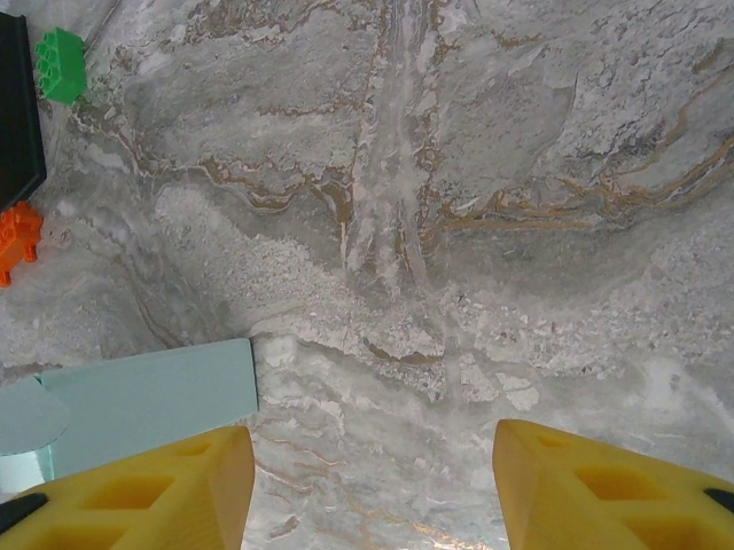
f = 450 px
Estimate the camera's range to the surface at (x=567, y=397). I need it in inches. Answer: 6.3 in
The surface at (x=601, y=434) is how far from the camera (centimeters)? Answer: 15.3 cm
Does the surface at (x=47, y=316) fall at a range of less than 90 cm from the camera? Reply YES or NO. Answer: YES
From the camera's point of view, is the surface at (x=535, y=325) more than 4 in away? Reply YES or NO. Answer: YES
